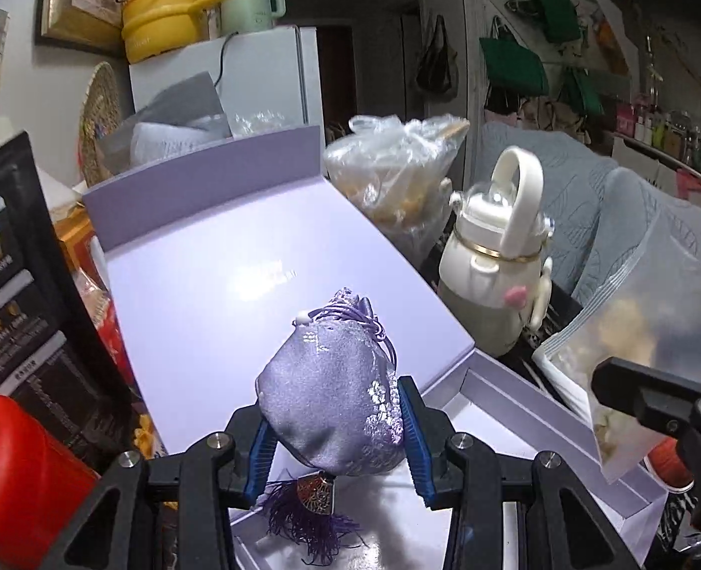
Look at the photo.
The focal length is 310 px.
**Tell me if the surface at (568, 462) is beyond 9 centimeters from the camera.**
Yes.

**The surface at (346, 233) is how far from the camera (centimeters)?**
About 25.8 centimeters.

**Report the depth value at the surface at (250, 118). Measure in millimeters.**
Roughly 486 millimeters from the viewpoint.

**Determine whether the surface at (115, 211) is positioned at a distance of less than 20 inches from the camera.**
Yes.

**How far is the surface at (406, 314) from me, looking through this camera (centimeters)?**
The surface at (406, 314) sits about 22.6 centimeters away.

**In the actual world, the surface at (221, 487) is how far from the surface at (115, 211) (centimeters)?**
Around 22.5 centimeters, point to point.

